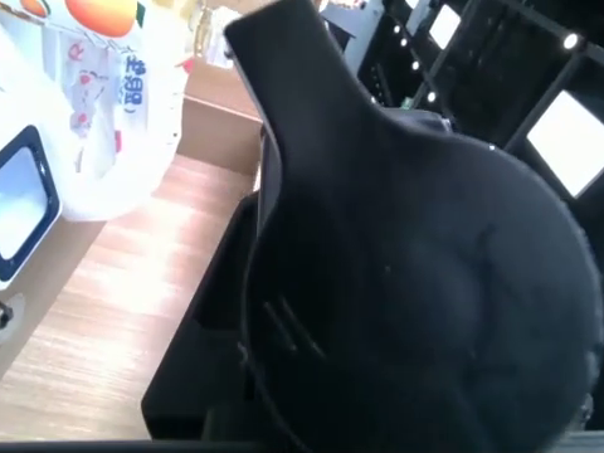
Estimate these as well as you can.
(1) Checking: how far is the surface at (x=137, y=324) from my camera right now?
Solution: I'd say 60.9 cm.
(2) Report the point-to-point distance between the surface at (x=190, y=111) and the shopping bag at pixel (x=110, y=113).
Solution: It comes to 42.7 cm.
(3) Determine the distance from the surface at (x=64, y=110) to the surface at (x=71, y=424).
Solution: I'd say 37.8 cm.
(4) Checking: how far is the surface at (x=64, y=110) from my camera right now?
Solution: About 30.5 cm.
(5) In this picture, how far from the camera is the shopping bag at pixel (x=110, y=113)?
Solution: Somewhere near 47.9 cm.
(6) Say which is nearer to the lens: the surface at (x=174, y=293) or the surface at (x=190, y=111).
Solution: It's the surface at (x=174, y=293).
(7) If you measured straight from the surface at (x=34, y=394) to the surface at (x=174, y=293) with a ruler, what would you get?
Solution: It's about 23.7 cm.
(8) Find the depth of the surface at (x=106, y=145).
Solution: Maybe 48.8 cm.
